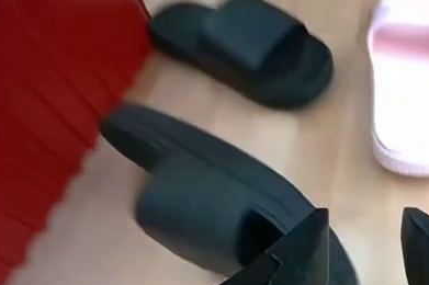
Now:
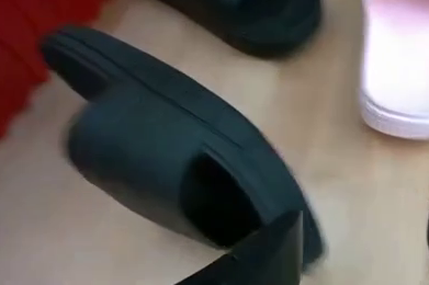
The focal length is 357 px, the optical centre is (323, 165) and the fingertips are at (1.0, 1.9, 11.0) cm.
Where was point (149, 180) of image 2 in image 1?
[208, 236]
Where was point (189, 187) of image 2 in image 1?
[241, 240]
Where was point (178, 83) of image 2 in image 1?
[222, 150]
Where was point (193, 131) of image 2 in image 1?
[240, 191]
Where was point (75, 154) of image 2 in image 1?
[141, 218]
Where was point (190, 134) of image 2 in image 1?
[238, 194]
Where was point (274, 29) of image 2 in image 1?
[293, 85]
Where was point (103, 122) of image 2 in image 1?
[164, 189]
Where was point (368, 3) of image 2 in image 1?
[373, 58]
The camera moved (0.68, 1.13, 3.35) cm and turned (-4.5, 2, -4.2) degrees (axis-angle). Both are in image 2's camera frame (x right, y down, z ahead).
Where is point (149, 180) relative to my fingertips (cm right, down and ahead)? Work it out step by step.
Same point in image 1: (208, 236)
Lens distortion: small
Without the rotation = (208, 236) rotated by (4.5, -2, 4.2) degrees = (192, 199)
Shift in x = 192 - 149 = 43 px
Pixels from centre = 192 - 323 = -131 px
Depth = (focal length * move right - pixels from centre * move ahead) / shift = (357 * 0.68 - (-131) * 3.35) / 43 = (242.76 - (-438.85)) / 43 = 681.61 / 43 = 15.9 cm
Right of the camera = (x - centre x) * depth / focal length = (149 - 323) * 15.9 / 357 = -7.7 cm
Down from the camera = (y - centre y) * depth / focal length = (180 - 165) * 15.9 / 357 = 0.7 cm
From the fingertips = (right, down, depth) - fingertips = (-7.7, 0.7, 15.9) - (1.0, 1.9, 11.0) = (-8.7, -1.2, 4.9) cm
Between the fingers? no
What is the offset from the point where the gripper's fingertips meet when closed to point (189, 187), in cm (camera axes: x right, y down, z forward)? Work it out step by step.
Same point in image 1: (241, 240)
Lens distortion: small
Without the rotation = (241, 240) rotated by (4.5, -2, 4.2) degrees = (225, 205)
Shift in x = 225 - 189 = 36 px
Pixels from centre = 225 - 323 = -98 px
Depth = (focal length * move right - pixels from centre * move ahead) / shift = (357 * 0.68 - (-98) * 3.35) / 36 = (242.76 - (-328.3)) / 36 = 571.06 / 36 = 15.9 cm
Right of the camera = (x - centre x) * depth / focal length = (189 - 323) * 15.9 / 357 = -6.0 cm
Down from the camera = (y - centre y) * depth / focal length = (187 - 165) * 15.9 / 357 = 1.0 cm
From the fingertips = (right, down, depth) - fingertips = (-6.0, 1.0, 15.9) - (1.0, 1.9, 11.0) = (-7.0, -0.9, 4.9) cm
Between the fingers? no
